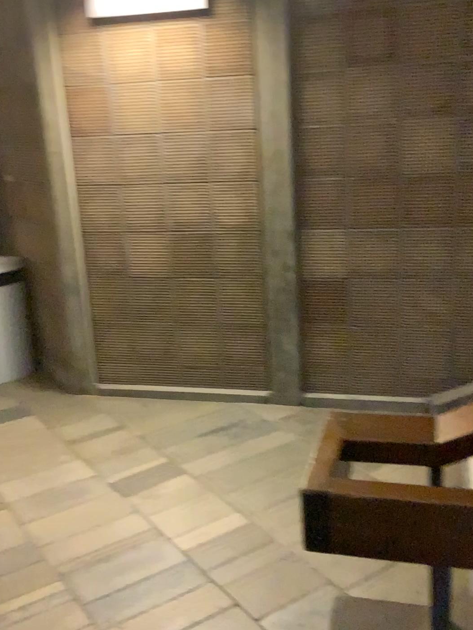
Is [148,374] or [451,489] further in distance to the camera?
[148,374]

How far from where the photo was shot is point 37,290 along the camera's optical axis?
4.40 m

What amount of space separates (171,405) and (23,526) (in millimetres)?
1257

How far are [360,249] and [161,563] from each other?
178 cm

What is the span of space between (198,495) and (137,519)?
28 centimetres

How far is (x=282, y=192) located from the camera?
11.7 feet

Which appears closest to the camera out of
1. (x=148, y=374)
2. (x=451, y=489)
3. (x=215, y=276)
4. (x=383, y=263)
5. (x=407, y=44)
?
(x=451, y=489)

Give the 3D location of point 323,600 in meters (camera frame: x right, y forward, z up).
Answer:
(0.28, 2.31, -0.92)

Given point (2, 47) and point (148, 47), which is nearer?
point (148, 47)

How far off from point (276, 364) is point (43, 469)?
1288mm

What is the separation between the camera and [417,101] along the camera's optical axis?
3270 mm

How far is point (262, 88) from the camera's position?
3.45 m

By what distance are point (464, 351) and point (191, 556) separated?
1730 mm

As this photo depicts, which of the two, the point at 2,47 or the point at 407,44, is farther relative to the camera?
the point at 2,47

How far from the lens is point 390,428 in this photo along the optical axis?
1.33 meters

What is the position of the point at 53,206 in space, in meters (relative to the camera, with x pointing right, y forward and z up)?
(-1.02, 4.01, 0.61)

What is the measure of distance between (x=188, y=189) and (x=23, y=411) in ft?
5.05

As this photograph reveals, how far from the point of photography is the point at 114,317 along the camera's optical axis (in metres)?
4.04

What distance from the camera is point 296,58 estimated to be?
3.38 m

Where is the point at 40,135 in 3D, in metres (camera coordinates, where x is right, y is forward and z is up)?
(-1.05, 3.83, 0.96)

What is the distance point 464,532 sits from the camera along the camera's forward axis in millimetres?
1088

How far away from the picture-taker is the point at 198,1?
340cm

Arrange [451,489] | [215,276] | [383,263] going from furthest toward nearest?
[215,276], [383,263], [451,489]
